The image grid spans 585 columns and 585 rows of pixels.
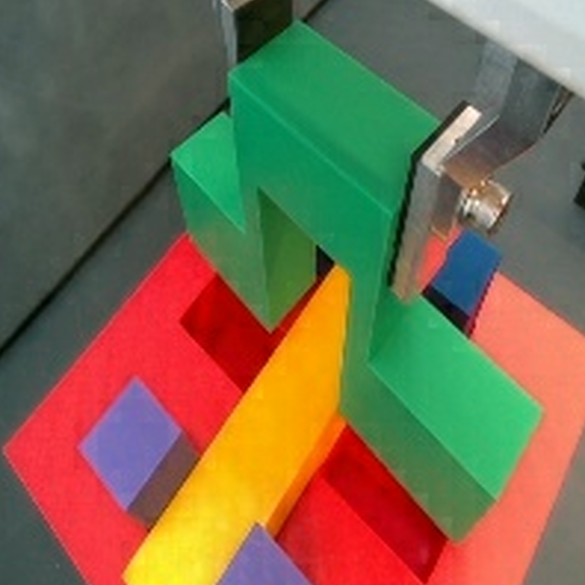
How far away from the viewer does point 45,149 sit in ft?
1.100

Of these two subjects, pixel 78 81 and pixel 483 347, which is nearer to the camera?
pixel 483 347

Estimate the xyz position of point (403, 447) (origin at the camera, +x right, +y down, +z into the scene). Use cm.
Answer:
(4.1, 4.4, 17.3)

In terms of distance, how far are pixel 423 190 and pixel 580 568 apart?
22.9 cm

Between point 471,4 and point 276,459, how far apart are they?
16.5cm

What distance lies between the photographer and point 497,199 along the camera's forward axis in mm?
104

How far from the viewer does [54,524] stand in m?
0.228

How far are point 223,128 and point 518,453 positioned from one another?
159mm

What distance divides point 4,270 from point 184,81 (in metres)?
0.176

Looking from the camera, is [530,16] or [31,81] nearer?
[530,16]

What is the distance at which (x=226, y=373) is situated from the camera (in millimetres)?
253

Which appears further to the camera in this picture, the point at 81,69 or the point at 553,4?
the point at 81,69

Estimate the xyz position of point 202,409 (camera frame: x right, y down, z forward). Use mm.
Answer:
(-47, 46, 246)

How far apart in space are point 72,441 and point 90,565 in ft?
0.164

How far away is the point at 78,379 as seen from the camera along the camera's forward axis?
0.259 meters

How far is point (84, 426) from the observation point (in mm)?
247

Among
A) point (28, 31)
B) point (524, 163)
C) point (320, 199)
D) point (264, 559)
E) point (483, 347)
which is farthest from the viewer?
point (524, 163)

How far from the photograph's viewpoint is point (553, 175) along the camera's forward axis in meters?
0.354

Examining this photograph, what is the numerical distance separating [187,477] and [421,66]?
0.342 metres

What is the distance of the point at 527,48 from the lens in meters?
0.065

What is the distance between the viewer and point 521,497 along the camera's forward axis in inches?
8.43

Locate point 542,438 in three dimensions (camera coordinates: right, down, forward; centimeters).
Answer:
(12.3, 5.4, 22.4)

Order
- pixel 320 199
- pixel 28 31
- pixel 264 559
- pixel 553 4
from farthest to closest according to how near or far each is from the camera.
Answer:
pixel 28 31
pixel 264 559
pixel 320 199
pixel 553 4
